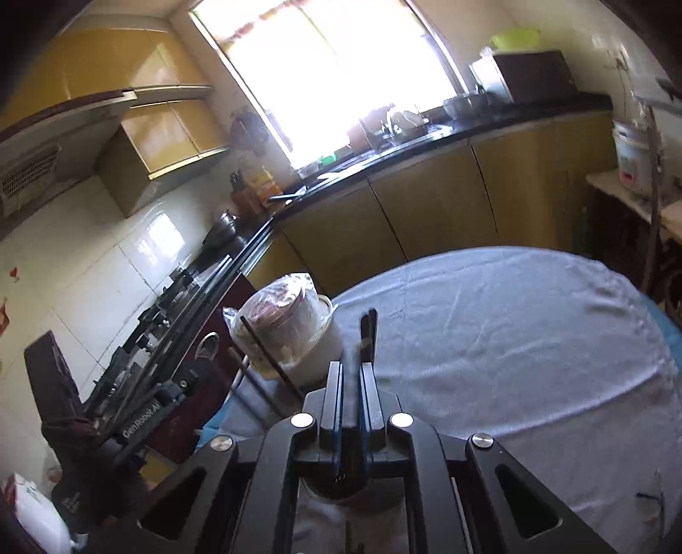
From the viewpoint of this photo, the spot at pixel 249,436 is 41.5 centimetres away.
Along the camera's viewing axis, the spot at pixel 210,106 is 115.8 centimetres out.
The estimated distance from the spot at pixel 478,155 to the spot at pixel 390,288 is 69.0 centimetres.
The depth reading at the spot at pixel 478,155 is 77.5 centimetres.
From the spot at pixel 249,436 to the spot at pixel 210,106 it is 179.9 centimetres.
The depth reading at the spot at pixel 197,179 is 138.3 centimetres.
